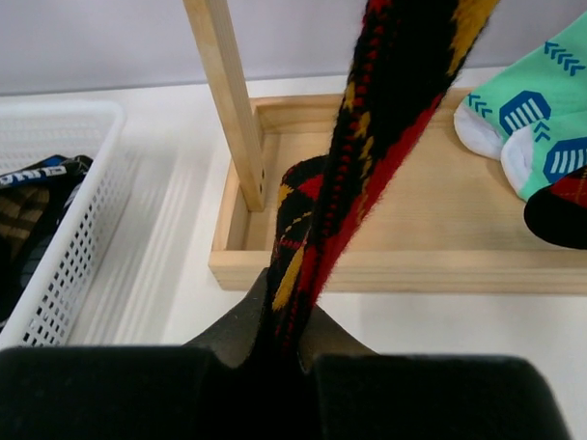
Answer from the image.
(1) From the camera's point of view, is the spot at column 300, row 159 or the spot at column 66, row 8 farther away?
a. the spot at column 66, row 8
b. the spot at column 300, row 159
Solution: a. the spot at column 66, row 8
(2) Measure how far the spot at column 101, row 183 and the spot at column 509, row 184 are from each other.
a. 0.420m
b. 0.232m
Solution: a. 0.420m
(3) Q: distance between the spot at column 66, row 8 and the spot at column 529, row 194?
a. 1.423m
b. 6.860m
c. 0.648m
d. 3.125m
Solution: c. 0.648m
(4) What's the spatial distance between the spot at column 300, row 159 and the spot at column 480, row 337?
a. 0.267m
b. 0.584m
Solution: a. 0.267m
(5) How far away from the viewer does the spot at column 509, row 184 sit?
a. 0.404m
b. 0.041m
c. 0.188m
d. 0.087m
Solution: a. 0.404m
